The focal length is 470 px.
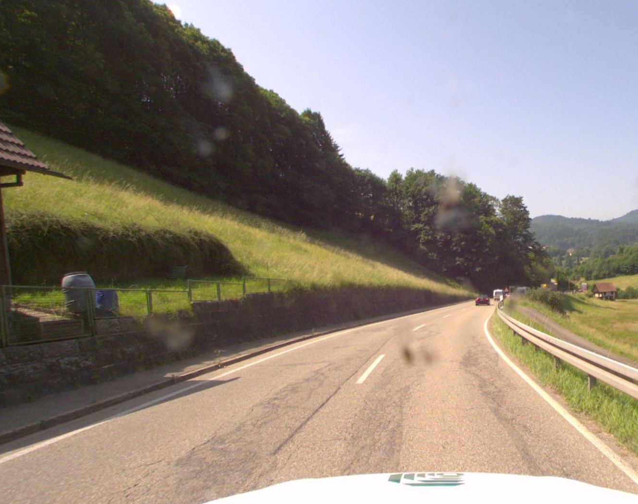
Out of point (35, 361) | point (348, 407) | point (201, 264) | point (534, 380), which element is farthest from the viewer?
point (201, 264)

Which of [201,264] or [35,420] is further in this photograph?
[201,264]

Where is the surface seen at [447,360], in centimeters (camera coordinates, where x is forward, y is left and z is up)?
(1026, -300, -247)

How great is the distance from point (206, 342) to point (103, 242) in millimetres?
5285

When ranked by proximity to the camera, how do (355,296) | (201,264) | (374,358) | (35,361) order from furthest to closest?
(355,296) > (201,264) > (374,358) > (35,361)

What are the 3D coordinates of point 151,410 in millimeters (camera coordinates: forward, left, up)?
(7331, 2361, -2321)

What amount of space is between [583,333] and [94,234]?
36.9m

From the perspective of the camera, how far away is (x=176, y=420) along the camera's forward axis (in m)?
6.44

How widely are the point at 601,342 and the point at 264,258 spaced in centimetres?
2695

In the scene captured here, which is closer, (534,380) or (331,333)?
(534,380)

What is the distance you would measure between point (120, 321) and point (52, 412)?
3.62m

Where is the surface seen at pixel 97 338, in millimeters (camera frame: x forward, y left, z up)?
(9921, 4073, -1689)

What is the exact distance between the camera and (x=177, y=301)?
13.5m

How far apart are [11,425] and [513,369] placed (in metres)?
7.87

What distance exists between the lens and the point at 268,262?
26.9 m

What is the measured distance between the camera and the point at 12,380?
7778 millimetres

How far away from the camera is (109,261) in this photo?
17098 mm

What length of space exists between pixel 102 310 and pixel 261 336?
8025 mm

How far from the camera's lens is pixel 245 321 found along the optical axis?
681 inches

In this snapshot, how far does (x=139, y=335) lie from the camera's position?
11.2m

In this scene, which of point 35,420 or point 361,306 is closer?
point 35,420

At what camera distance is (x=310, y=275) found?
24.6 meters

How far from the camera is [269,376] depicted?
959cm
